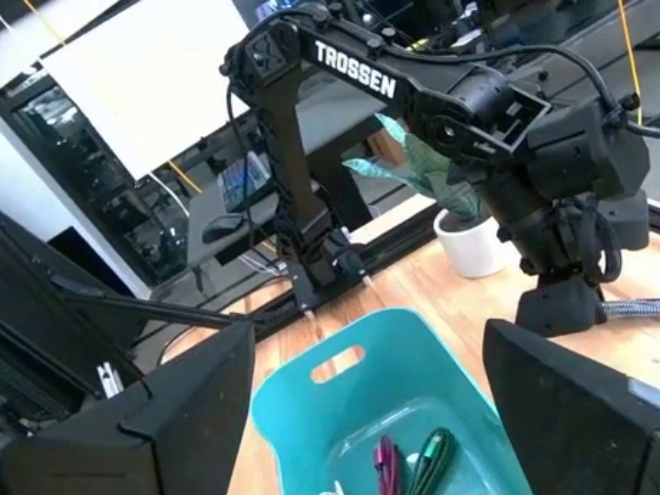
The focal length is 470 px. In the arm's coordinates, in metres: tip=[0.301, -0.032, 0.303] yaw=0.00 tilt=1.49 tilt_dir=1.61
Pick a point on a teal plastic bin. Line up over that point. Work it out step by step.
Teal plastic bin: pixel (405, 393)
Where the gripper would land: below the picture
Offset right in the picture ≈ -0.068 m
Offset up in the picture ≈ 0.290 m
Picture right, in the arm's axes = (cos(yaw), sin(yaw)) = (cos(0.00), sin(0.00)) = (1.000, 0.000)
Picture up, in the arm's axes = (-sin(yaw), cos(yaw)) = (0.000, 1.000)
Move = offset right × picture right + offset up × picture up = -0.068 × (1.000, 0.000) + 0.290 × (0.000, 1.000) = (-0.068, 0.290) m
Goal = tip + move = (0.301, -0.032) + (-0.068, 0.290) = (0.233, 0.258) m
Length of the move = √((-0.068)² + 0.290²) = 0.298 m
Lined up already (within 0.02 m)? 0.298 ≥ 0.02, so no
